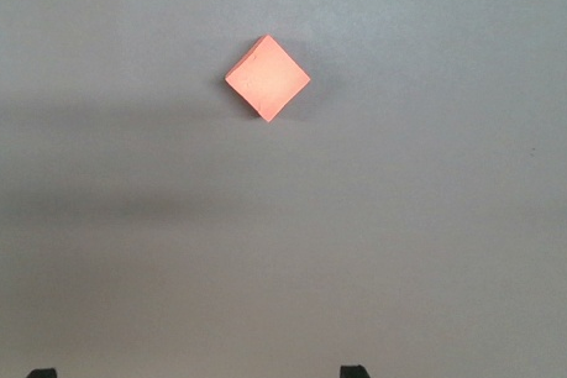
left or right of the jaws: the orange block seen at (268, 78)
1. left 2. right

2. right

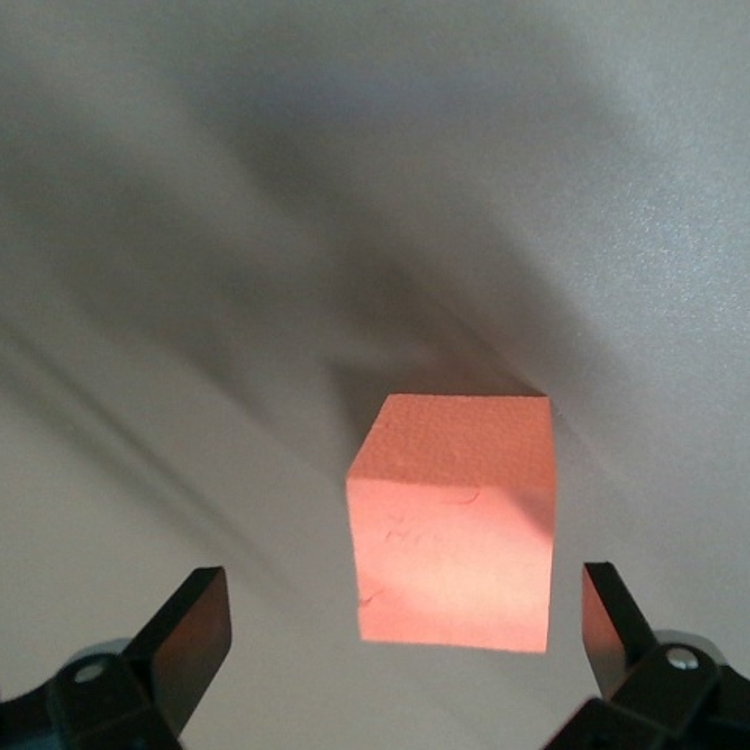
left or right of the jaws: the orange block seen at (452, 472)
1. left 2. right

2. right

